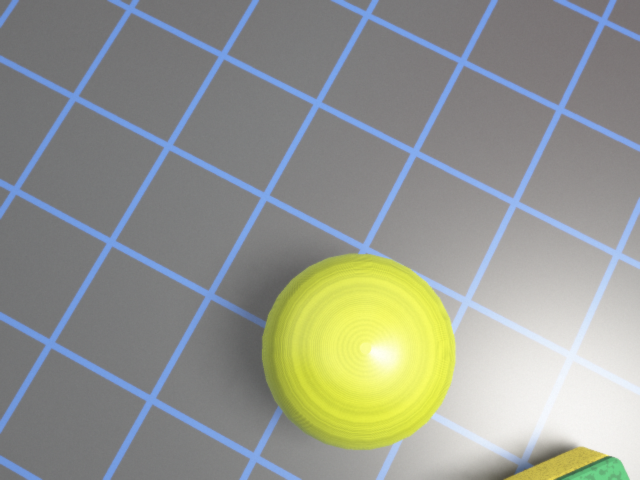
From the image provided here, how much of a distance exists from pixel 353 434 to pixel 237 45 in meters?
0.18

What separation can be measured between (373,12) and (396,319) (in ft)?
0.54

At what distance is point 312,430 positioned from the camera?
220 mm

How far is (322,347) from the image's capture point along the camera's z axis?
207 mm

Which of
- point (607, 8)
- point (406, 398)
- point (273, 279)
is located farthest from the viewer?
point (607, 8)

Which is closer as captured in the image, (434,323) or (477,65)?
(434,323)

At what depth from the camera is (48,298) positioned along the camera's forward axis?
278 mm

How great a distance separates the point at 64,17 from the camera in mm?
302

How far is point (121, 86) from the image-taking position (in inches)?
11.64

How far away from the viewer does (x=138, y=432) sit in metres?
0.27

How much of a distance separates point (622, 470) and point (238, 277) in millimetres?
168

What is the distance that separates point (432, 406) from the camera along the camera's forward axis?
0.719ft

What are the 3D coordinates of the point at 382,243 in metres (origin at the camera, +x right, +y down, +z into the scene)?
(0.028, 0.002, 0.284)

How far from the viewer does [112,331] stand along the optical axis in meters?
0.28

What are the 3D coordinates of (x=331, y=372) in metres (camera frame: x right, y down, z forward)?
(0.004, 0.043, 0.206)

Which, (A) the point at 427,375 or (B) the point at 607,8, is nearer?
(A) the point at 427,375

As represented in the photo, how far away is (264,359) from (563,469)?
0.12 m
